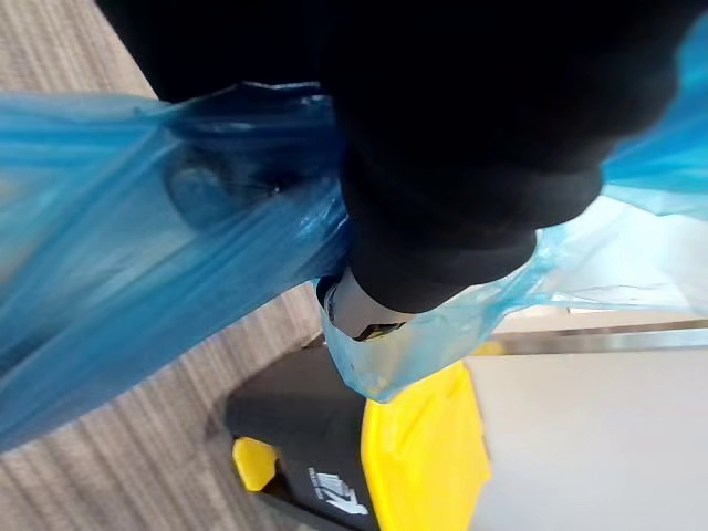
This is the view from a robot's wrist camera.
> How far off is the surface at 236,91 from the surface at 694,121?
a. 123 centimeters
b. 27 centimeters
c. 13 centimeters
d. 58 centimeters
c. 13 centimeters
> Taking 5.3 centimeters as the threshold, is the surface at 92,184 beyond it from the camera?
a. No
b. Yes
b. Yes
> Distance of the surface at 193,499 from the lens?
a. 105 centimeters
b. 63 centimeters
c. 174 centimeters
b. 63 centimeters
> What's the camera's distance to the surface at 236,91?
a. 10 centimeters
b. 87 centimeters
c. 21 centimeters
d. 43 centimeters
a. 10 centimeters
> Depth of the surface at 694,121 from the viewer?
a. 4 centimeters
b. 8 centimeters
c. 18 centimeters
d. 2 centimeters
b. 8 centimeters
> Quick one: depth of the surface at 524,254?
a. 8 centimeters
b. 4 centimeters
a. 8 centimeters
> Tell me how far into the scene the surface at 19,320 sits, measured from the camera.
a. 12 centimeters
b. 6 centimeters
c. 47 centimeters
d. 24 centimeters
a. 12 centimeters
